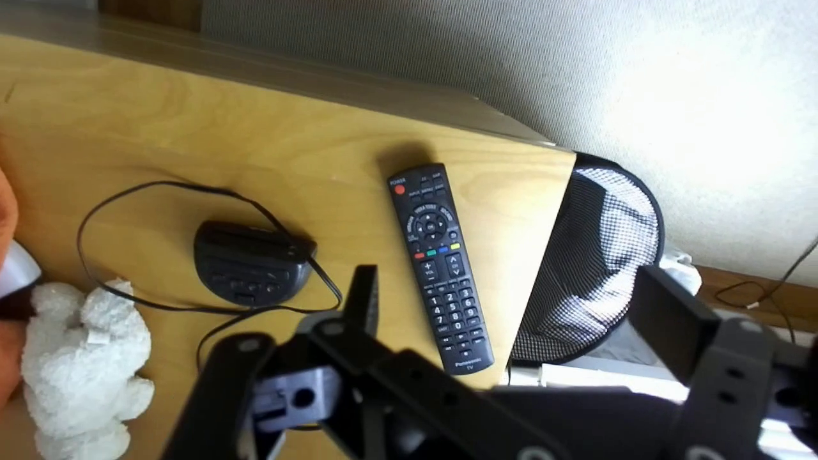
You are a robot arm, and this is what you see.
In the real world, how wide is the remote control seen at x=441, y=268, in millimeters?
49 millimeters.
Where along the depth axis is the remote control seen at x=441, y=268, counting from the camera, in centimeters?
41.4 centimeters.
